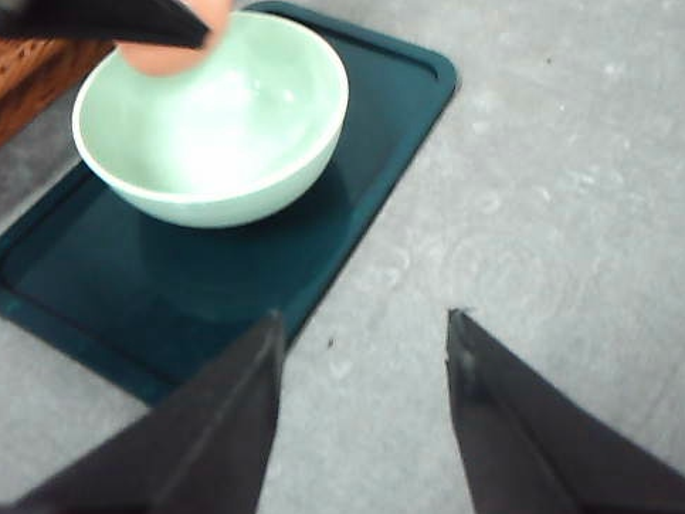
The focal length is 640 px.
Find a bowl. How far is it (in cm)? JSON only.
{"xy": [216, 131], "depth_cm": 36.4}
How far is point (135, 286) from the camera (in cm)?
31.8
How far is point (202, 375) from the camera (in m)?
0.097
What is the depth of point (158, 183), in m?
0.338
